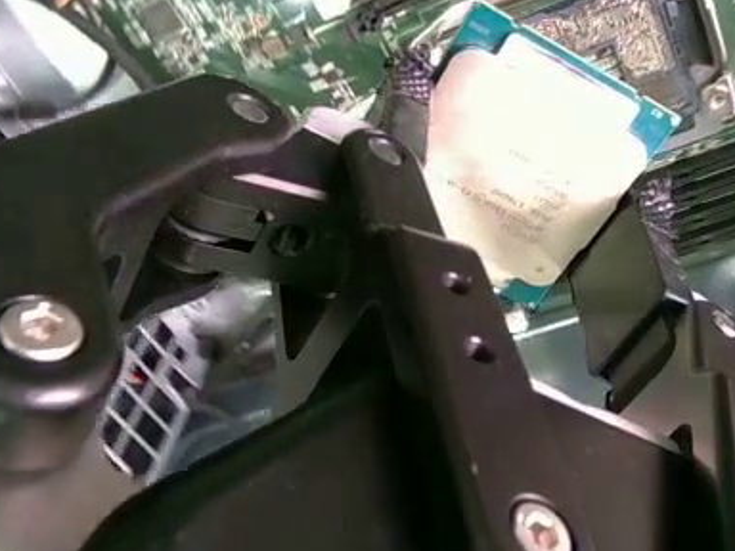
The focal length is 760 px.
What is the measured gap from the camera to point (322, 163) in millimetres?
112

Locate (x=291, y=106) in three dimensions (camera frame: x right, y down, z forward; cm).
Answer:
(-2.6, -5.9, 26.4)

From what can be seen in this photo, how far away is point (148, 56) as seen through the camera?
0.261m

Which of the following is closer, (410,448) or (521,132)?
(410,448)

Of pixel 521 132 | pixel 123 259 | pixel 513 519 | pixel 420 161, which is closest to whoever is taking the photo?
pixel 513 519

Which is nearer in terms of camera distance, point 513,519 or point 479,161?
point 513,519

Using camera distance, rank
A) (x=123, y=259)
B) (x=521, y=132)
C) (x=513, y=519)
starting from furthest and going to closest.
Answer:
1. (x=521, y=132)
2. (x=123, y=259)
3. (x=513, y=519)

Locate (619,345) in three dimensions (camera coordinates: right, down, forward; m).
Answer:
(0.044, 0.012, 0.130)

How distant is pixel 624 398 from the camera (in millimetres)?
121

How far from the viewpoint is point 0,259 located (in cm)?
6.9

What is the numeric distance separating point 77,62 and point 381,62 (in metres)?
0.113

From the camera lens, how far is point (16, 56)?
284 millimetres

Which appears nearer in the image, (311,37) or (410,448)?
(410,448)

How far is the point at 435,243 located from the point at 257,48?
182 mm

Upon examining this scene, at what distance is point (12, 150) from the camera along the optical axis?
80 mm

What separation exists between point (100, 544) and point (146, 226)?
1.55 inches

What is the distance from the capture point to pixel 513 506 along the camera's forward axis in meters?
0.063

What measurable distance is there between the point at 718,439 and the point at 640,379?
33mm

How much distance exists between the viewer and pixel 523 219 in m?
0.149

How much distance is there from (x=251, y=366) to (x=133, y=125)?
282 millimetres

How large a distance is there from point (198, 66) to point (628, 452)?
0.706 feet

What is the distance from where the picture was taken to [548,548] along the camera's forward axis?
2.40 inches

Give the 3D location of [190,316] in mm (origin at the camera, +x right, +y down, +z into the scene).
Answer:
(-78, 18, 355)
